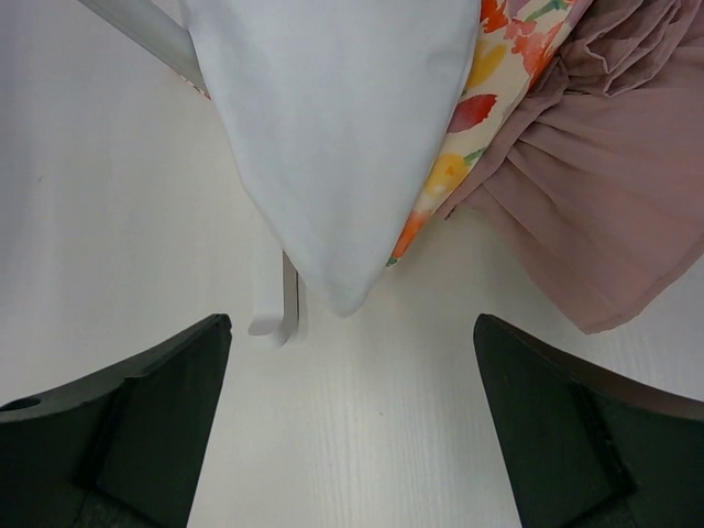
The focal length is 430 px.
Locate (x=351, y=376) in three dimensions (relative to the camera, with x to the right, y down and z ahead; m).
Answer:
(-0.004, 0.081, 0.325)

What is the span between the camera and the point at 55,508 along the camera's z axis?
66 mm

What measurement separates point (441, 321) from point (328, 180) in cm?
13.2

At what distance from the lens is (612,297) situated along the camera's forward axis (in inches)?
8.91

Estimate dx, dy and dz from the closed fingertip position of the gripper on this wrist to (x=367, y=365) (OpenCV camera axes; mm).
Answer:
(10, 53, 172)

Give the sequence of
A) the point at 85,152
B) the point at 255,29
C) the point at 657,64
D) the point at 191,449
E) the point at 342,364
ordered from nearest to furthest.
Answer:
the point at 191,449, the point at 657,64, the point at 255,29, the point at 342,364, the point at 85,152

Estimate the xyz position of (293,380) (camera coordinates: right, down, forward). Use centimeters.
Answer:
(-5.0, 8.8, 34.0)

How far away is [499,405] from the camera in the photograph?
12.6 cm

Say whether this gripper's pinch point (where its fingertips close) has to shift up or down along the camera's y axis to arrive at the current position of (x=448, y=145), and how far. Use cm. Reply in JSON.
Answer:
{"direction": "up", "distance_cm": 8.4}

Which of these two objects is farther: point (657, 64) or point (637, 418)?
point (657, 64)

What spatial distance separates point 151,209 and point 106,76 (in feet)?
0.570

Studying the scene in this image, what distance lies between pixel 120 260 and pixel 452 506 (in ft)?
1.192

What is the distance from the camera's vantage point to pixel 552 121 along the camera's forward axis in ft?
0.754

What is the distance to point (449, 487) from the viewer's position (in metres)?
0.292

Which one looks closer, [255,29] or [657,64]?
[657,64]

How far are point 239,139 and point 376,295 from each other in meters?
0.147

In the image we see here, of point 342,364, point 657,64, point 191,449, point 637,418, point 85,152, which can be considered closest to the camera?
point 637,418

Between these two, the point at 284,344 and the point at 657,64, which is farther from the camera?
the point at 284,344

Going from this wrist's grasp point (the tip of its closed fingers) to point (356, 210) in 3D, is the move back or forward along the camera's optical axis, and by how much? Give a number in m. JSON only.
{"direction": "forward", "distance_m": 0.091}

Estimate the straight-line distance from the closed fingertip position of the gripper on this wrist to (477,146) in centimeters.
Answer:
13.2

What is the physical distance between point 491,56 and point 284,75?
116 mm

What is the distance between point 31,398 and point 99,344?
0.386 meters

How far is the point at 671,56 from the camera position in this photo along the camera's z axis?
0.706 feet

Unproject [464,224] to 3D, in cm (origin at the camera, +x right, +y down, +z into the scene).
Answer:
(7.8, -3.2, 31.1)

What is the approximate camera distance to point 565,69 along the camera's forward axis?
236 mm

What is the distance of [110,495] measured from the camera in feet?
0.254

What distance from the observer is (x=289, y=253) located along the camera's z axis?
0.264 meters
